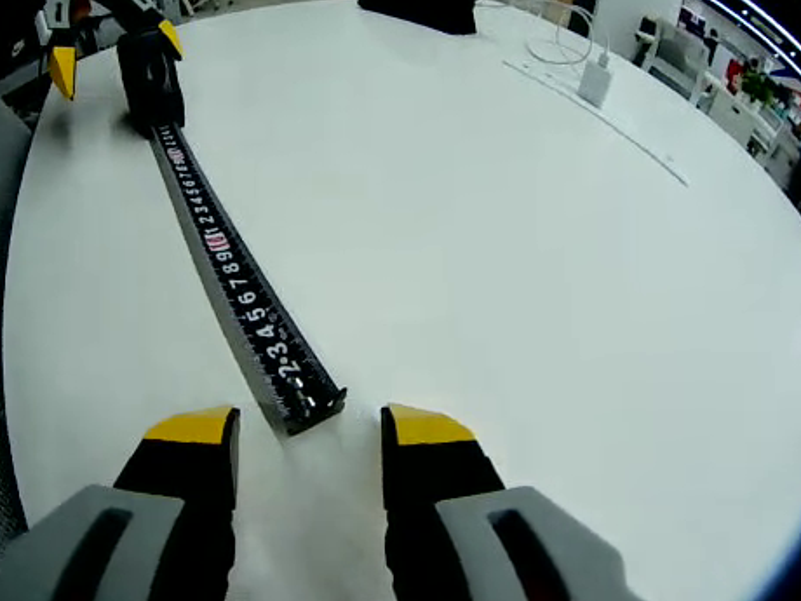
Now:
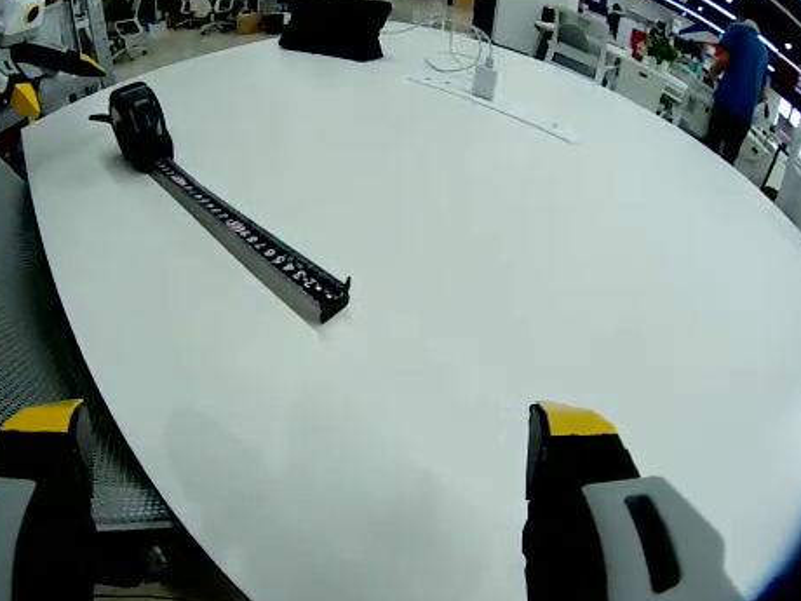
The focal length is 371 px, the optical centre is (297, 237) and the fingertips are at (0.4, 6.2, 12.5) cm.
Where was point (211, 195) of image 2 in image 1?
[204, 184]
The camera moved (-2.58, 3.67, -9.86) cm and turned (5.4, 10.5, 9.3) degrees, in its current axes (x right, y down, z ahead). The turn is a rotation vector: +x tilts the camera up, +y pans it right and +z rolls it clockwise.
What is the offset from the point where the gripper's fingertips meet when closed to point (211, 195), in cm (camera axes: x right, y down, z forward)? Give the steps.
In image 1: (204, 184)
Lens distortion: small
Without the rotation = (204, 184) rotated by (-5.4, -10.5, -9.3) degrees = (123, 239)
Disparity in x = 123 - 211 = -88 px
Pixels from centre = 123 - 297 = -174 px
Depth = (focal length × move right - pixels from centre × move ahead) / disparity = (371 × (-2.58) - (-174) × (-9.86)) / (-88) = (-957.18 - 1715.64) / (-88) = -2672.82 / (-88) = 30.4 cm
Right of the camera = (x - centre x) × depth / focal length = (211 - 297) × 30.4 / 371 = -7.0 cm
Down from the camera = (y - centre y) × depth / focal length = (195 - 237) × 30.4 / 371 = -3.4 cm
From the fingertips = (right, down, depth) - fingertips = (-7.0, -3.4, 30.4) - (0.4, 6.2, 12.5) = (-7.4, -9.6, 17.9) cm
Between the fingers? no
